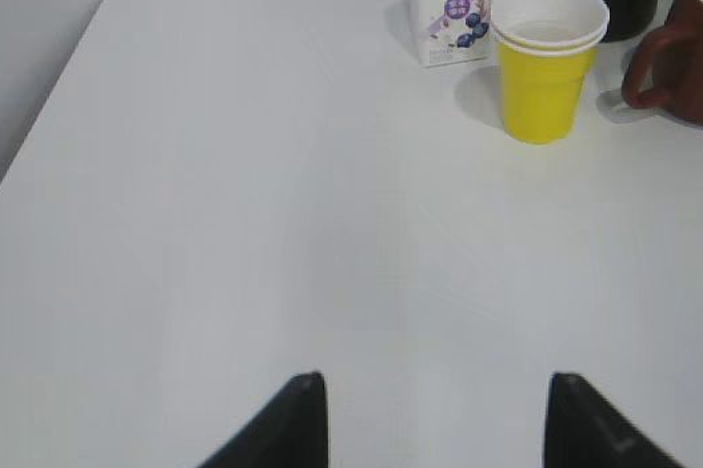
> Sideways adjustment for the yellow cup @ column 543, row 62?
Maybe 2.7 inches to the right.
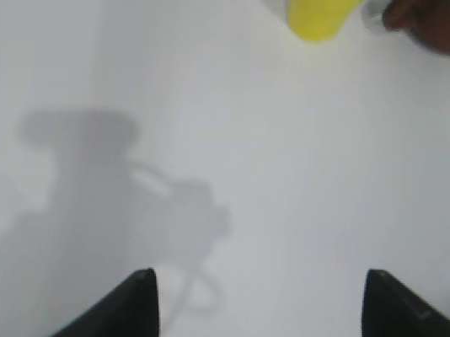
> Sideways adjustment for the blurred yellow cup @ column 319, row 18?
Maybe 2.0 inches to the right.
